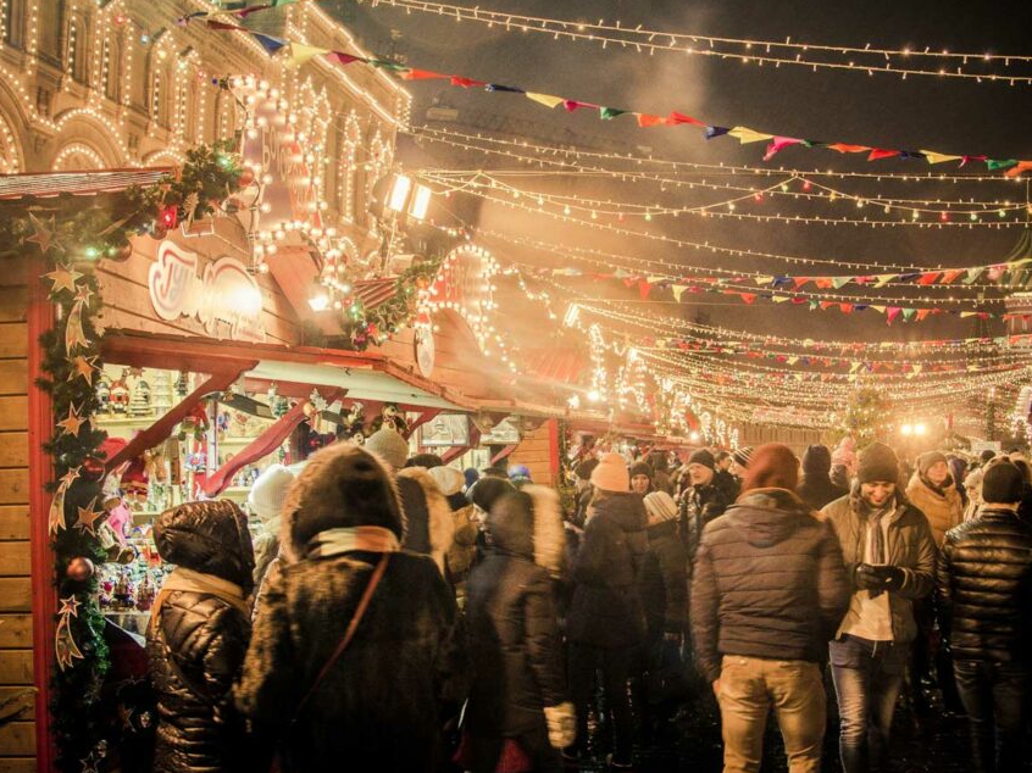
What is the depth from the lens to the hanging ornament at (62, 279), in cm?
487.5
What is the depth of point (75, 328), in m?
4.930
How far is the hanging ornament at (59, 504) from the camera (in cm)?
480.1
